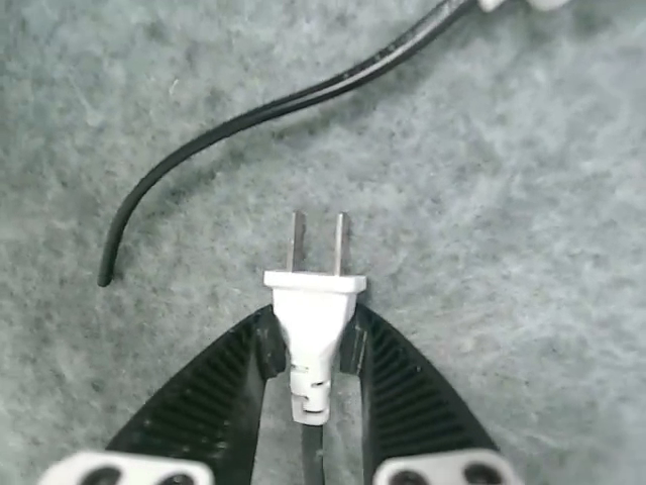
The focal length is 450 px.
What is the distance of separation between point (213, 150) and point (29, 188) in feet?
0.230

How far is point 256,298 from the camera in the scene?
12.8 cm

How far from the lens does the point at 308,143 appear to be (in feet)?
0.374

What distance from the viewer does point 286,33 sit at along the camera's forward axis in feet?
0.363

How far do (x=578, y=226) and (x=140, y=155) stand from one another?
0.377 feet

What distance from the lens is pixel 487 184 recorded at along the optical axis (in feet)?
0.336

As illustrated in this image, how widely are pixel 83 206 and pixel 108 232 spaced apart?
15 mm

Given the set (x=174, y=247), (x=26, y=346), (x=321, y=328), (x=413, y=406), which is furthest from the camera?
(x=26, y=346)

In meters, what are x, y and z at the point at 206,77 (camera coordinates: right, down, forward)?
(-0.033, -0.043, 0.120)

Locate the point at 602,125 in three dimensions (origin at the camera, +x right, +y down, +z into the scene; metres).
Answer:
(0.055, -0.024, 0.093)

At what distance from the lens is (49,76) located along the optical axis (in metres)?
0.136

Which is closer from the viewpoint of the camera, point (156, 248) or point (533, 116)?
point (533, 116)

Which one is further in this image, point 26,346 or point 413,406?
point 26,346

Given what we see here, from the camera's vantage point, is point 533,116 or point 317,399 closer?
point 533,116

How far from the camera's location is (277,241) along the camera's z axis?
123 mm

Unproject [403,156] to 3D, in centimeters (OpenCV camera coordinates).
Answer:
(1.7, -2.0, 10.7)

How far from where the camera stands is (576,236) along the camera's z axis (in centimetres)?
9.9

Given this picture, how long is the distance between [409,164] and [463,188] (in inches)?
0.54

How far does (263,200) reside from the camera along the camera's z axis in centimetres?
12.1

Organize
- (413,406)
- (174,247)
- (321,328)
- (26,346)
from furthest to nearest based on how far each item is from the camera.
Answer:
(26,346)
(174,247)
(321,328)
(413,406)

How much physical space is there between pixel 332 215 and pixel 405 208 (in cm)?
1.9

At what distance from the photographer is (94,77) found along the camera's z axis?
131 mm

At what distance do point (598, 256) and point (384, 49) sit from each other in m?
0.065
